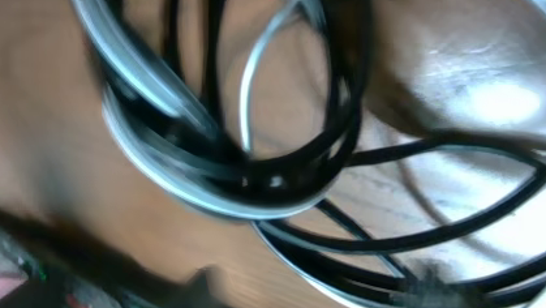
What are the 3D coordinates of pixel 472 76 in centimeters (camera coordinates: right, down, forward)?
(5.9, -2.3, 12.0)

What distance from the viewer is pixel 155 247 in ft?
1.027

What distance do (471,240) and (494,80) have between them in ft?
0.203

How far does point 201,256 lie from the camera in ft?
0.913

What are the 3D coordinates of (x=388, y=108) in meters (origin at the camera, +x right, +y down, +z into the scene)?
(0.040, -0.015, 0.142)

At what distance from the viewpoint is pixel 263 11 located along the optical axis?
0.500 feet

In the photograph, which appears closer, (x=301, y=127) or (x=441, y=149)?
(x=441, y=149)

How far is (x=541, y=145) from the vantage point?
117 millimetres

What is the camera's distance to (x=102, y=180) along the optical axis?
309 mm

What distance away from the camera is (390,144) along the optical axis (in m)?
0.149

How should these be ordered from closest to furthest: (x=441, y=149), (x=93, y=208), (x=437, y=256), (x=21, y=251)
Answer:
(x=441, y=149) → (x=437, y=256) → (x=93, y=208) → (x=21, y=251)

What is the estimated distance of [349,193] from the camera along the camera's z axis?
17.2 cm

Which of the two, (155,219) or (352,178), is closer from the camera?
(352,178)

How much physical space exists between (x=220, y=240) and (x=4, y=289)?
283 millimetres

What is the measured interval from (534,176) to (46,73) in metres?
0.276

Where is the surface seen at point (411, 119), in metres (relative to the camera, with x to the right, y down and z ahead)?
(0.047, -0.012, 0.139)

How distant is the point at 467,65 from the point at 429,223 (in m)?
0.064

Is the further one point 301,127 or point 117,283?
point 117,283

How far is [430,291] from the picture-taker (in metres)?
0.078

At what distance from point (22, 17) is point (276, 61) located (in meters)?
0.183

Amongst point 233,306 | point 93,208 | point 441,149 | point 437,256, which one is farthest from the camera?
point 93,208

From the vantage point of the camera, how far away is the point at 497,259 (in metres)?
0.145

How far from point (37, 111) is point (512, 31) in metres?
0.310
